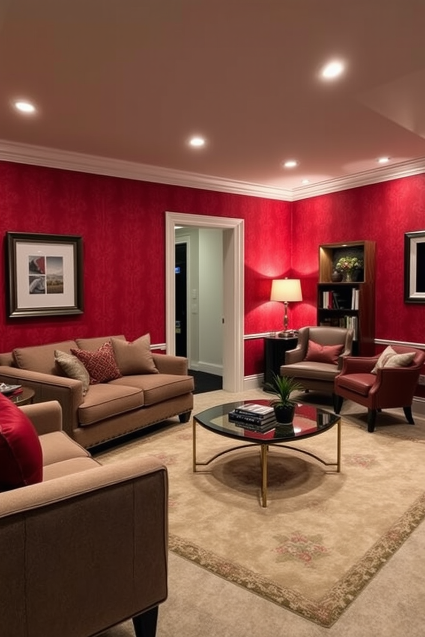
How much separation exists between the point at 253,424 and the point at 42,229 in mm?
2763

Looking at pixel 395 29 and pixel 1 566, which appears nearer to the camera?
pixel 1 566

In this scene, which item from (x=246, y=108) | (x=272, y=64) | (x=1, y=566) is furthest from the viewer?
(x=246, y=108)

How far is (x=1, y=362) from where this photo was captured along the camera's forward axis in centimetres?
400

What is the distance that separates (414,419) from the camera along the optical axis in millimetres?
4699

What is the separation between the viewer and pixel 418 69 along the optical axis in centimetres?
274

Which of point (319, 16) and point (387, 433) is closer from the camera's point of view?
point (319, 16)

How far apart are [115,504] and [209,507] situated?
4.58 feet

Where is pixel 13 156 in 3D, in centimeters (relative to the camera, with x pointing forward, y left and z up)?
(423, 180, 146)

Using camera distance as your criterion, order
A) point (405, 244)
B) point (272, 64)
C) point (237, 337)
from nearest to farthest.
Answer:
point (272, 64) → point (405, 244) → point (237, 337)

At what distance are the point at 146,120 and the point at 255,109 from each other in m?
0.84

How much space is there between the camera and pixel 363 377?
4.53 meters

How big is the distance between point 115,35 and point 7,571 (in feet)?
7.77

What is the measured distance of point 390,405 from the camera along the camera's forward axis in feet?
14.0

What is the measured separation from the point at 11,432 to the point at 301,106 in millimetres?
2878

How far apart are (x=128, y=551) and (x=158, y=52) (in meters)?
2.42

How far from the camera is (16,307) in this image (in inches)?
168

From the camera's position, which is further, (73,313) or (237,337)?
(237,337)

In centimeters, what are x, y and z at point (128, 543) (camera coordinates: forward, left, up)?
(164, 29, -78)

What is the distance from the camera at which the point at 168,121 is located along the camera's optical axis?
3.62 m

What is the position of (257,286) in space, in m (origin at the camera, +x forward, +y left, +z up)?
(6.16, -0.59, 0.42)

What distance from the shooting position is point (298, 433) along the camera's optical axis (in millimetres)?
2973

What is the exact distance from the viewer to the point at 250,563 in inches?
90.1
